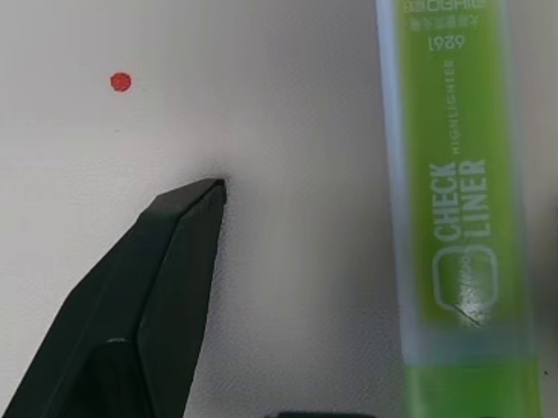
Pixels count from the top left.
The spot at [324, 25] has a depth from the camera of 12 centimeters.
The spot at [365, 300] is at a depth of 12 centimeters.
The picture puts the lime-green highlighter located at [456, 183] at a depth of 10 centimeters.
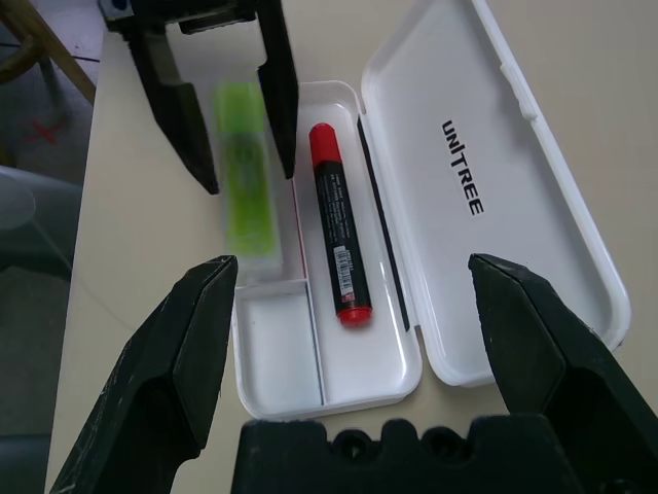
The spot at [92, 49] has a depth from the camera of 124 centimeters.
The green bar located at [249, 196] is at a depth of 20 centimeters.
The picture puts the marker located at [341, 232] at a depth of 21 centimeters.
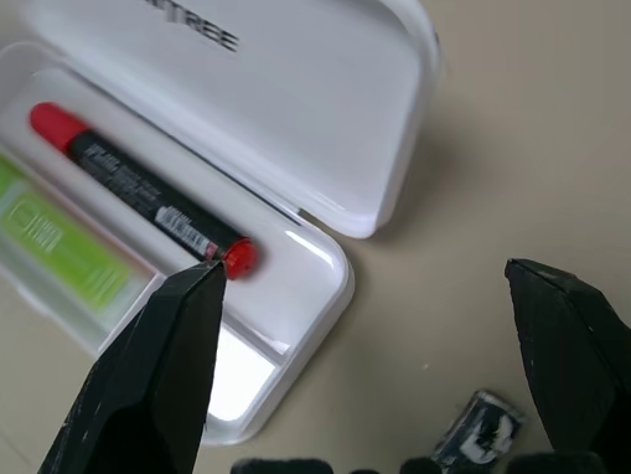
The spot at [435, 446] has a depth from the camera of 17 centimeters.
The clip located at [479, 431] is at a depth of 16 centimeters.
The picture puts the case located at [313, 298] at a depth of 18 centimeters.
